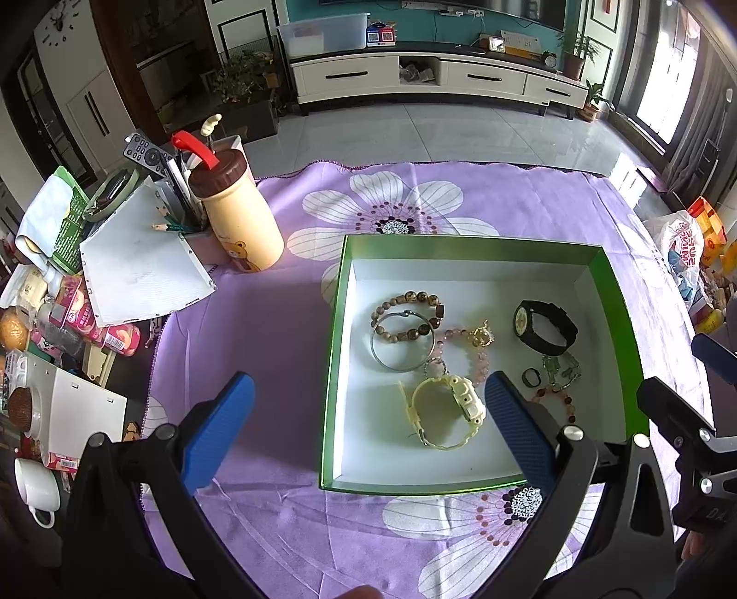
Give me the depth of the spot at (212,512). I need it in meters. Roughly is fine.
0.18 m.
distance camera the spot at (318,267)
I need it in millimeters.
It's about 320 mm away.
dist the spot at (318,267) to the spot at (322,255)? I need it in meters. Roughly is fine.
I get 0.02 m.
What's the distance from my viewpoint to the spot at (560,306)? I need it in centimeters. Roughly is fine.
I'd say 27 cm.
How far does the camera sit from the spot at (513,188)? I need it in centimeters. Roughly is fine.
Maybe 38 cm.
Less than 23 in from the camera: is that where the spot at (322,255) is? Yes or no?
Yes.
